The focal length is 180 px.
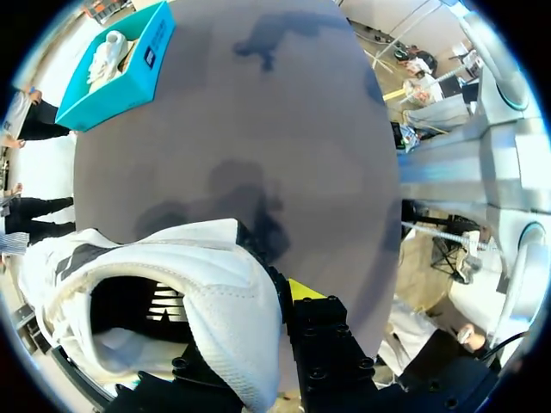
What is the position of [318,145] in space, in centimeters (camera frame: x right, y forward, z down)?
(10.2, 38.6, -14.7)

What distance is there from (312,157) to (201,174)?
0.243 meters

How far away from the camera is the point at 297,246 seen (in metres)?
0.394

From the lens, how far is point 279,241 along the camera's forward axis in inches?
15.24

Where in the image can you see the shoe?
[216,285]

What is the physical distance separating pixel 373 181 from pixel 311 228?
20.5 cm

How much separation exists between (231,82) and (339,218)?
1.361ft

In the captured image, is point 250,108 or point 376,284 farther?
point 376,284

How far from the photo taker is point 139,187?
0.334 metres

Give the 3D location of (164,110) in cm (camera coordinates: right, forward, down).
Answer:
(-26.0, 32.9, -23.9)

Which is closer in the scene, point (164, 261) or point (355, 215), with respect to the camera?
point (164, 261)

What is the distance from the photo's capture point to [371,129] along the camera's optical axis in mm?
403

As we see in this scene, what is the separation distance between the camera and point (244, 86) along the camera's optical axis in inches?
13.84

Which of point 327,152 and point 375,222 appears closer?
point 327,152

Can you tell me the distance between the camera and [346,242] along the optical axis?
411mm

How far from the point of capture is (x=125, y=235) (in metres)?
0.334

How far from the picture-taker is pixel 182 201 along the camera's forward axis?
0.352 m

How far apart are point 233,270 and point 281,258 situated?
0.326 metres
